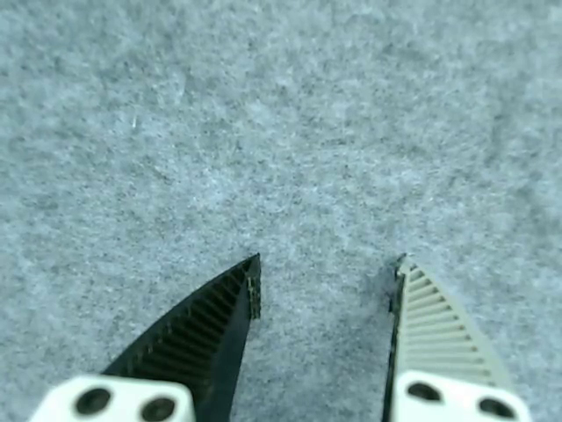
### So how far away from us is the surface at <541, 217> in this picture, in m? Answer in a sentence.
The surface at <541, 217> has a depth from the camera of 0.121 metres.

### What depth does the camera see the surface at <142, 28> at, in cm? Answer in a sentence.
Along the camera's viewing axis, the surface at <142, 28> is 10.4 centimetres out.

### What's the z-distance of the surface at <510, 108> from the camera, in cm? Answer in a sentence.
The range from the camera to the surface at <510, 108> is 10.9 centimetres.

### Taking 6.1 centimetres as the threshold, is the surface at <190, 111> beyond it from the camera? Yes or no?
Yes.

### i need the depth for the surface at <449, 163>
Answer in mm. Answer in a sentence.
The depth of the surface at <449, 163> is 115 millimetres.

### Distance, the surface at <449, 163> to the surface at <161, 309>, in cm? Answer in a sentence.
The segment joining the surface at <449, 163> and the surface at <161, 309> has a length of 10.3 centimetres.

